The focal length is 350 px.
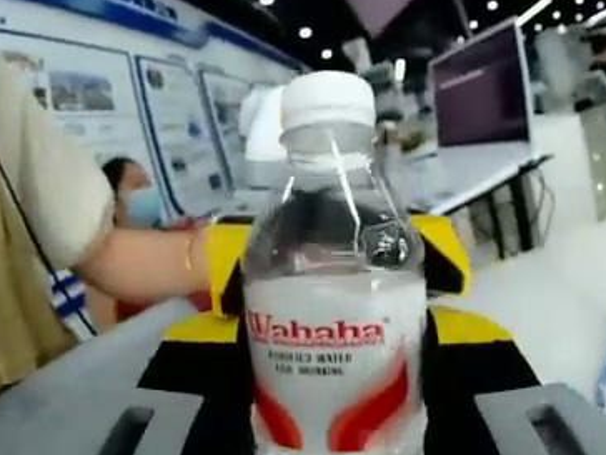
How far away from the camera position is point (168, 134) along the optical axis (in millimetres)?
1976

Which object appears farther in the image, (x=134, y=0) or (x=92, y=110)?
(x=134, y=0)

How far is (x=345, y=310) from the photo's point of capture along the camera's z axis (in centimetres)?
8.5

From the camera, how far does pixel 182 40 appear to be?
2186 mm

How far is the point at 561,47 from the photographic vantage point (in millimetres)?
3608

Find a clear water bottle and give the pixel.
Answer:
(335, 264)

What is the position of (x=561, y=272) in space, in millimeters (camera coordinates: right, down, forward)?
(354, 82, 396)

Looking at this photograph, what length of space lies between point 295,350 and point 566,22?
553.7 cm

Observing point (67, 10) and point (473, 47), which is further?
point (67, 10)

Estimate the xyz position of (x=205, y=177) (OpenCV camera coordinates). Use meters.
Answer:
(-0.640, -0.309, 2.237)

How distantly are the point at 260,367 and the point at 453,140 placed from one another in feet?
2.54

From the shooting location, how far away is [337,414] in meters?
0.08

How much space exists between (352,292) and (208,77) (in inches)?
107.34

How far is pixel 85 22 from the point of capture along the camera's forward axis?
1398 mm

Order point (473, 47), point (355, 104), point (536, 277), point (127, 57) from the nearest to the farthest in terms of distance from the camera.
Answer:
point (355, 104) → point (536, 277) → point (473, 47) → point (127, 57)

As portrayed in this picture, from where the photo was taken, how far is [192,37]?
2312 mm

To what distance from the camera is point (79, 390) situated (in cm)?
21.4

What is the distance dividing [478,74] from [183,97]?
2010 mm
